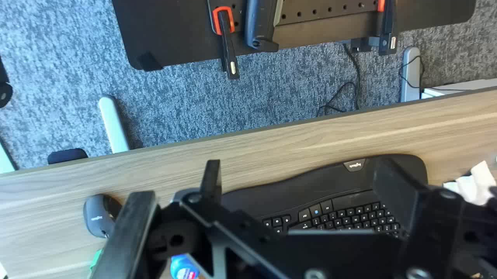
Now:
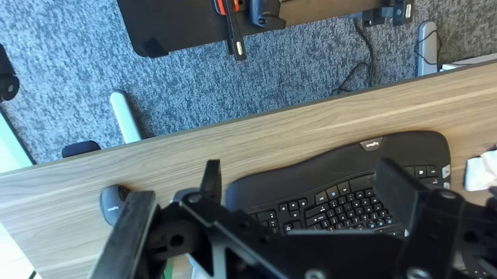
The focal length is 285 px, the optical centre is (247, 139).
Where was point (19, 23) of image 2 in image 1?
[10, 23]
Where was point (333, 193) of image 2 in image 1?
[316, 211]
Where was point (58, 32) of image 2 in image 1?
[49, 34]
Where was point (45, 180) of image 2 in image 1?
[28, 186]
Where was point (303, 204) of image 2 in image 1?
[286, 220]
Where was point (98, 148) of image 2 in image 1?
[86, 156]
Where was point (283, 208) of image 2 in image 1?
[267, 224]
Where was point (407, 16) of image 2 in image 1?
[391, 47]
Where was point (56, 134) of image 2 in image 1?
[40, 136]
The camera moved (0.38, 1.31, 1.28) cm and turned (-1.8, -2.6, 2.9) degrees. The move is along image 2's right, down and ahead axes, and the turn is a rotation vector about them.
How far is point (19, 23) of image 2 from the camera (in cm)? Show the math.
Match in image 1: (10, 23)
Lens distortion: small
Corrected for the turn = (10, 23) rotated by (1.8, 2.6, -2.9) degrees = (23, 28)
Parallax in y = 28 − 23 = 5 px, too small to triangulate
Estimated depth ≈ 103.8 cm
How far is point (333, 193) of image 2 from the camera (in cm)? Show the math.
Match in image 1: (316, 211)
Lens distortion: small
Corrected for the turn = (316, 211) rotated by (1.8, 2.6, -2.9) degrees = (333, 198)
Parallax in y = 198 − 193 = 5 px, too small to triangulate
Estimated depth ≈ 56.9 cm
